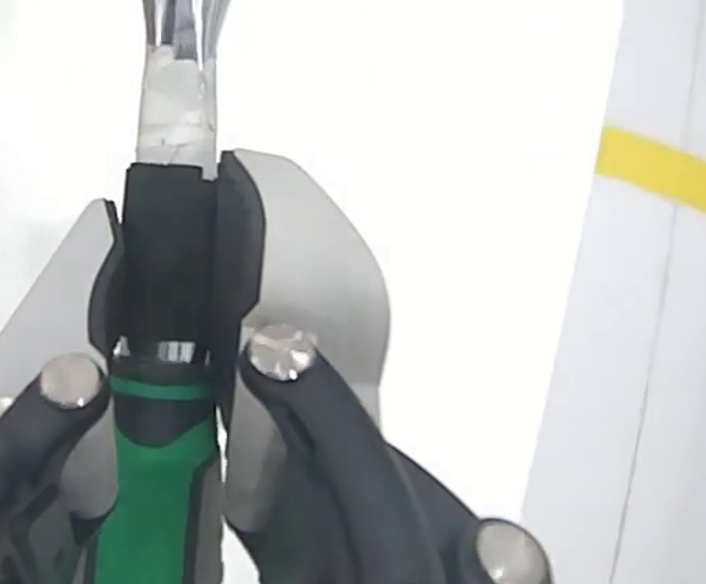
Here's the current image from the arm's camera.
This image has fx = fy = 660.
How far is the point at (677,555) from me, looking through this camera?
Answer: 1.094m
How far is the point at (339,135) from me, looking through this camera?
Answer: 0.401m
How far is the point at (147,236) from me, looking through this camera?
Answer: 0.113m
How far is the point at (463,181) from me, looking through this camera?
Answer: 0.420m
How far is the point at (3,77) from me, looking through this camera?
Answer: 0.348m
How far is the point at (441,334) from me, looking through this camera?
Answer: 0.407m
